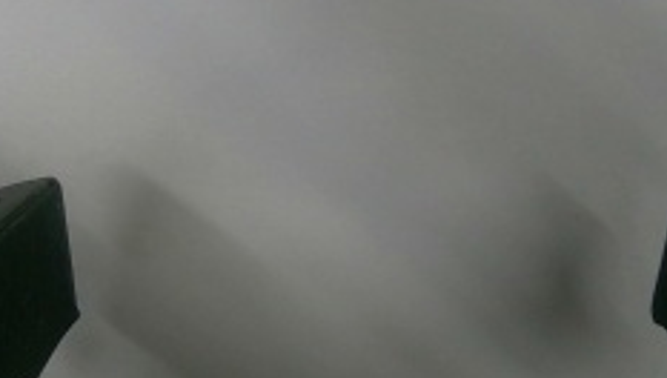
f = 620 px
Estimate how far from the lens pixel (187, 310) is. In millimeters, please. Answer: 108
Am I right that pixel (476, 193) is closer to the camera than pixel (38, 201), or not? Answer: no
What's the straight distance from pixel (573, 256) over to pixel (425, 104) in millimeters? Answer: 38
If I drew a straight line from pixel (596, 325) to pixel (476, 193), how long would it be in millimeters? Answer: 33
i need the depth for pixel (573, 256)
In millimeters, please. Answer: 113
Judge whether pixel (425, 104) lies more than 90 mm away from the camera. Answer: yes
Please identify which of pixel (596, 325) and pixel (30, 273) is nearest the camera. Answer: pixel (30, 273)
